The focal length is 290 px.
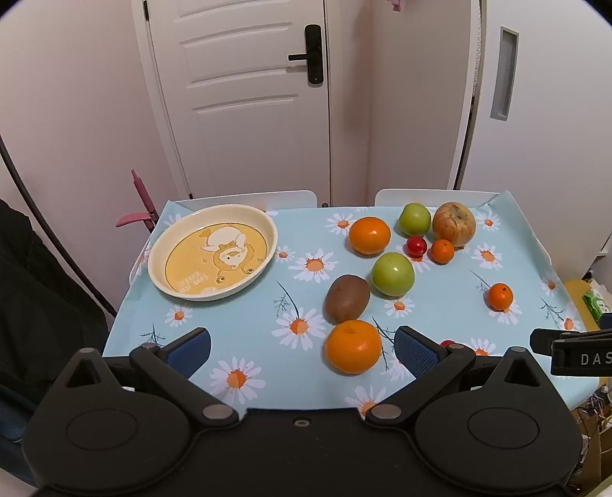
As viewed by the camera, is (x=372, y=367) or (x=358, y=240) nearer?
(x=372, y=367)

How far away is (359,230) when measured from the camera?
39.3cm

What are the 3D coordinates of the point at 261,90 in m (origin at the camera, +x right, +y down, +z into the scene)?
(-0.178, -0.765, 1.075)

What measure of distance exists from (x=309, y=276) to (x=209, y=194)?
125.4 cm

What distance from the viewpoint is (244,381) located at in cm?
28.9

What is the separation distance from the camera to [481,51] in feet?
1.069

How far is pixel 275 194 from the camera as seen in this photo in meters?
0.481

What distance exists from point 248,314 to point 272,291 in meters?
0.046

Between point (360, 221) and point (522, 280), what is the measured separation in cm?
28.7

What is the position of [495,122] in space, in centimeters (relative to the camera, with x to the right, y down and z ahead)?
(38.7, -28.6, 42.1)

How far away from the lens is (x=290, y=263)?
0.413m

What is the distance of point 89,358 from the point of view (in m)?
0.074

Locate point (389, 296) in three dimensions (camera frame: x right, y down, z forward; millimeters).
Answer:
(114, 42, 359)

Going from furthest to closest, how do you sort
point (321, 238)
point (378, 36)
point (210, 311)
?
point (378, 36) → point (321, 238) → point (210, 311)

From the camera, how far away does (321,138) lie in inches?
49.16

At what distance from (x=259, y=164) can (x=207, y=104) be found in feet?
1.309

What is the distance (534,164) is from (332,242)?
1.774 ft

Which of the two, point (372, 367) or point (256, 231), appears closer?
point (372, 367)

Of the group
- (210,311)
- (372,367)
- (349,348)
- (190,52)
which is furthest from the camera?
(190,52)

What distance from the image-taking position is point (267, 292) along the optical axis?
37.7 centimetres

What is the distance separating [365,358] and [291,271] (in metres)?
0.177

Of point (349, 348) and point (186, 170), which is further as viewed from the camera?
point (186, 170)

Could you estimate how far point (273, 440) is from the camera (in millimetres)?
52
